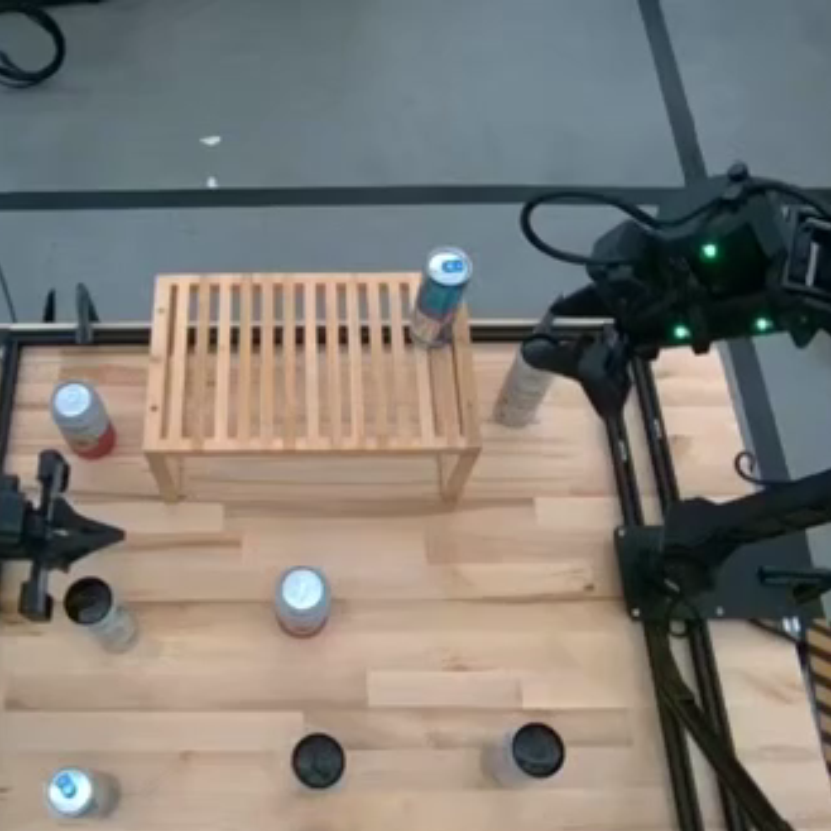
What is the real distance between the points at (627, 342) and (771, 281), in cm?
11.5
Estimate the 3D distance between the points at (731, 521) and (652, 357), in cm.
29.9
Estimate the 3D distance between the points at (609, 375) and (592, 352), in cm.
2.2
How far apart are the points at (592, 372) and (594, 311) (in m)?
0.14
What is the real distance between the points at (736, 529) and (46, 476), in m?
0.74
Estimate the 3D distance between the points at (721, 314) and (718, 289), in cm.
3.2
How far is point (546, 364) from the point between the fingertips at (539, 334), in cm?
4.7
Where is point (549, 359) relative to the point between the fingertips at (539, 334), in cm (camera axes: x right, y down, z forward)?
-0.4, 2.8, -4.3
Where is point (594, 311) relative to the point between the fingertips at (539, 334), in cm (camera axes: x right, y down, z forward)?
4.9, -2.0, -0.6
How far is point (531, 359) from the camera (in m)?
0.72
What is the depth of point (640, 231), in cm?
62.9
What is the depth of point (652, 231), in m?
0.69
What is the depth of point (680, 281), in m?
0.62
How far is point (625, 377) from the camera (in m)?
0.64
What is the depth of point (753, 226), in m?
0.54
